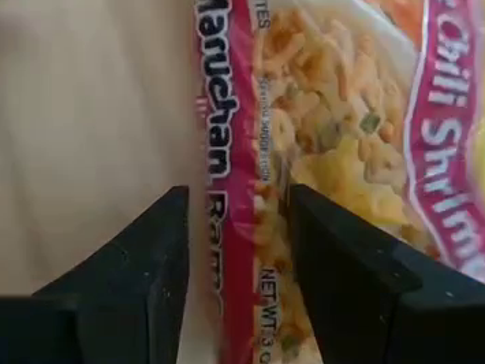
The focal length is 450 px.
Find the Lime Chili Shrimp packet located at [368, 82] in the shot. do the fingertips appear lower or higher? Lower
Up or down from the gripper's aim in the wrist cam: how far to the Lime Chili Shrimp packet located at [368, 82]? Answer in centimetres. Up: 2.6 cm
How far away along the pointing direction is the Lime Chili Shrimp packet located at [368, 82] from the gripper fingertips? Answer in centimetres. Approx. 1.7 cm
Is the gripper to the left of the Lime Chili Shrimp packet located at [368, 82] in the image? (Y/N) Y
